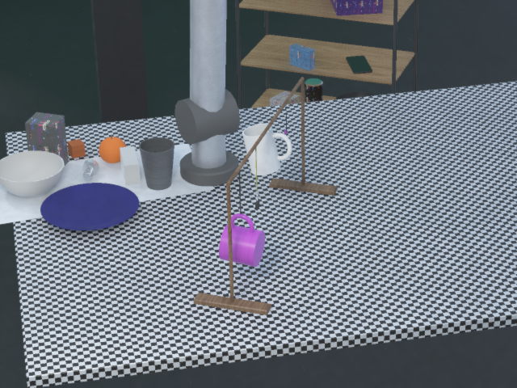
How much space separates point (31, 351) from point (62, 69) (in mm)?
3461

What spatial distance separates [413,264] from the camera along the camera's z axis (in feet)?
10.19

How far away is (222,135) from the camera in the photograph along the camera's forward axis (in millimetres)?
3425

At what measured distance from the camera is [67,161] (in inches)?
140.15

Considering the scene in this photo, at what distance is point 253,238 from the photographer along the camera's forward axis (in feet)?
9.65

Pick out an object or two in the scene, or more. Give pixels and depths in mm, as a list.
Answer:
- cup (157, 162): 3382 mm
- cube (76, 148): 3577 mm

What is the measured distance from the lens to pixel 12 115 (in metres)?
5.79

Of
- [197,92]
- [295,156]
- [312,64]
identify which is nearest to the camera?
[197,92]

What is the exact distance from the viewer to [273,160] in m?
3.10

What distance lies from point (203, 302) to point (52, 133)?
0.72 meters

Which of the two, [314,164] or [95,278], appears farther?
[314,164]

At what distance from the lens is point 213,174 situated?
11.231ft

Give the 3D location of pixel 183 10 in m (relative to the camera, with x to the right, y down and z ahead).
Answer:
(-0.352, -0.862, 6.765)

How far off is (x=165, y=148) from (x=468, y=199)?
73.1cm

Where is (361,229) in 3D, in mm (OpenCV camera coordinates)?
(233, 79, 3245)

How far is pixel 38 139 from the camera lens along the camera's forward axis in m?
3.48

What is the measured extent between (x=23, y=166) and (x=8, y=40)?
10.242 ft

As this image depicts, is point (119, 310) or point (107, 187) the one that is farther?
point (107, 187)
